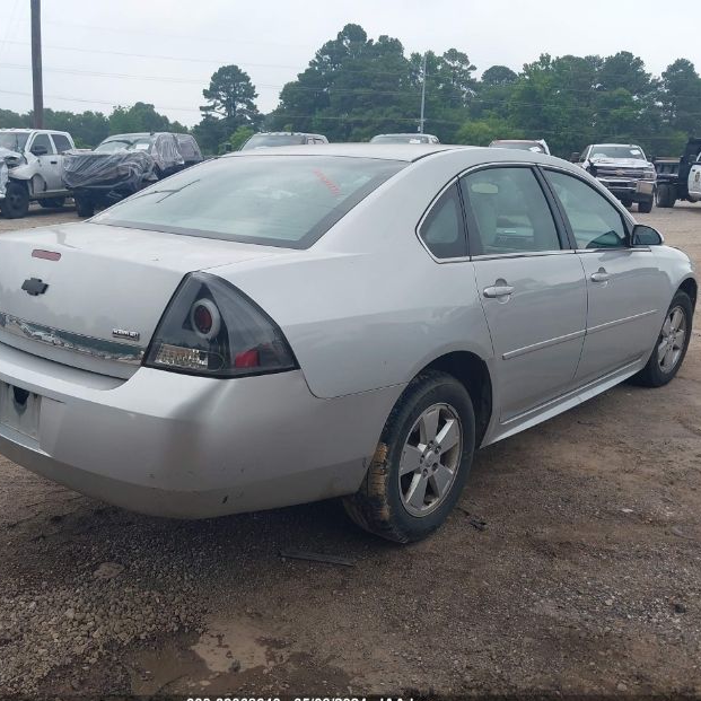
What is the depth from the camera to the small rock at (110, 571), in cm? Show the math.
Opposite edges: (92, 573), (123, 569)
Actual span parallel to the image plane ≈ 11.7 cm
Span in the image = √((123 − 92)² + (573 − 569)²) = 31 px
Focal length ≈ 820 px
Depth = focal length × actual span ÷ span in the image = 820 × 11.7 ÷ 31 = 309.5 cm
